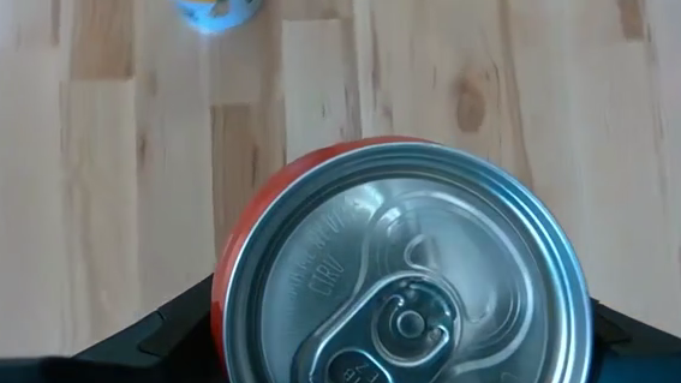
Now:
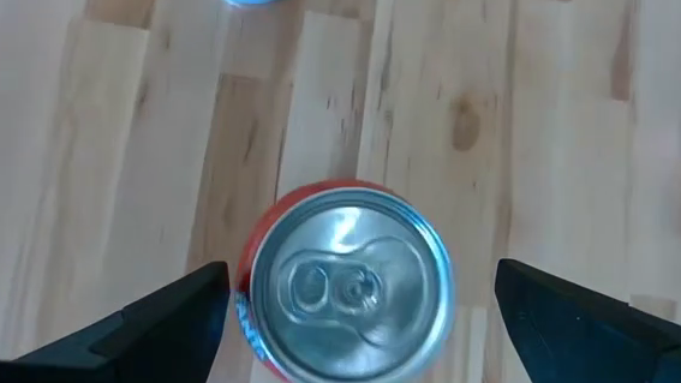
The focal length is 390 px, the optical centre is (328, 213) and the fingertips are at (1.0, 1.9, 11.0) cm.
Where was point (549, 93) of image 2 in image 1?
[554, 49]
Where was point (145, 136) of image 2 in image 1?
[153, 185]
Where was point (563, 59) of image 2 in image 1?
[564, 9]
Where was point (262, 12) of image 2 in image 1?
[238, 34]
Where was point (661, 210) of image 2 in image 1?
out of view
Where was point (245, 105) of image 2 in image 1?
[241, 133]
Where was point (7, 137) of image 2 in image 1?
[26, 212]
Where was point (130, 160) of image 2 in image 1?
[143, 212]
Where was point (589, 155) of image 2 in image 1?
[608, 107]
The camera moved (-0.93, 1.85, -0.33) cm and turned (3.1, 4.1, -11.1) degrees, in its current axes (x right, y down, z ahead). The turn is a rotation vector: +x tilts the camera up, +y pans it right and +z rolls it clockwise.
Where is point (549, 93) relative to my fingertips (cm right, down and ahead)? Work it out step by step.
Match in image 1: (554, 49)
Lens distortion: small
Corrected for the turn = (554, 49) rotated by (-3.1, -4.1, 11.1) degrees = (538, 120)
Shift in y = 120 - 93 = 27 px
Pixels from centre = 120 - 213 = -93 px
Depth = (focal length * move down - pixels from centre * move ahead) / shift = (390 * 1.85 - (-93) * (-0.33)) / 27 = (721.5 - 30.69) / 27 = 690.81 / 27 = 25.6 cm
Right of the camera ~ 14.7 cm
Down from the camera ~ -8.0 cm
From the fingertips = (right, down, depth) - fingertips = (14.7, -8.0, 25.6) - (1.0, 1.9, 11.0) = (13.7, -9.9, 14.6) cm
Between the fingers? no
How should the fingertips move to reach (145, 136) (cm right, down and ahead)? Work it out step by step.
Match in image 1: (153, 185)
Lens distortion: small
Corrected for the turn = (153, 185) rotated by (-3.1, -4.1, 11.1) degrees = (126, 169)
Shift in y = 169 - 136 = 33 px
Pixels from centre = 169 - 213 = -44 px
Depth = (focal length * move down - pixels from centre * move ahead) / shift = (390 * 1.85 - (-44) * (-0.33)) / 33 = (721.5 - 14.52) / 33 = 706.98 / 33 = 21.4 cm
Right of the camera = (x - centre x) * depth / focal length = (145 - 328) * 21.4 / 390 = -10.0 cm
Down from the camera = (y - centre y) * depth / focal length = (136 - 213) * 21.4 / 390 = -4.2 cm
From the fingertips = (right, down, depth) - fingertips = (-10.0, -4.2, 21.4) - (1.0, 1.9, 11.0) = (-11.0, -6.1, 10.4) cm
Between the fingers? no
